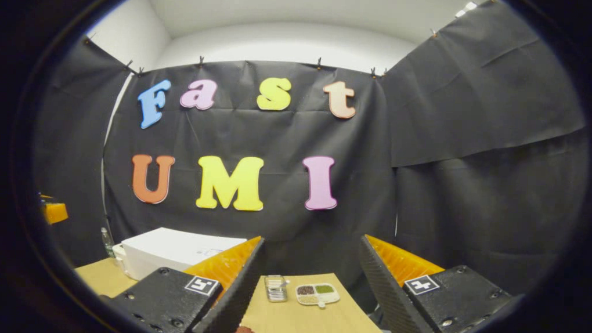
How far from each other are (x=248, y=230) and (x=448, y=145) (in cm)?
102.9

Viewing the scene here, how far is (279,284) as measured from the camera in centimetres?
59.5

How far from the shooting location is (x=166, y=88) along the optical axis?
0.855m

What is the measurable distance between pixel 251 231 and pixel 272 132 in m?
0.599

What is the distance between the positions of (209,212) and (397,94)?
1274mm

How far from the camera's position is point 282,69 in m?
1.030

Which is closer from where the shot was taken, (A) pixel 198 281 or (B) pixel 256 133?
(A) pixel 198 281

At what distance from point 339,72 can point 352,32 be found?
0.736m

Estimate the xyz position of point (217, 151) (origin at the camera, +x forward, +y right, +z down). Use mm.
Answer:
(933, -422, -93)

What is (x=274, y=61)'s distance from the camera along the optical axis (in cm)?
106.6

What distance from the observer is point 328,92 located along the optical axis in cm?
101.1

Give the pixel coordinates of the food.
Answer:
(243, 332)

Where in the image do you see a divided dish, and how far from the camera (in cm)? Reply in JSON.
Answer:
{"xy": [317, 294], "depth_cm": 57.0}

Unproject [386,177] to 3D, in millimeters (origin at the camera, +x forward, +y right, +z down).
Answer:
(927, 497, 71)

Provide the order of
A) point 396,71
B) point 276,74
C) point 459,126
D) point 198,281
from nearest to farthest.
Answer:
point 198,281 < point 459,126 < point 396,71 < point 276,74

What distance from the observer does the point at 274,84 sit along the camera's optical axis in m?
1.007

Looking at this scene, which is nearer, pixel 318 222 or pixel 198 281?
pixel 198 281

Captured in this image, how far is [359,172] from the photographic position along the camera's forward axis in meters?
0.953

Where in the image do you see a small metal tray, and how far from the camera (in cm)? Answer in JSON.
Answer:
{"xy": [276, 288], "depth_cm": 57.3}

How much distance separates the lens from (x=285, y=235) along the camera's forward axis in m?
0.884
